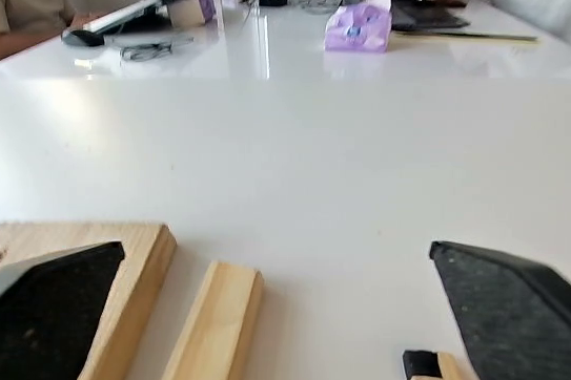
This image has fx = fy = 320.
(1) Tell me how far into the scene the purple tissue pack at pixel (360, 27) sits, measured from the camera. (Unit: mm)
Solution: The depth is 573 mm.
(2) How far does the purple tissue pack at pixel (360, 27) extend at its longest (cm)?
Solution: Around 11.6 cm long.
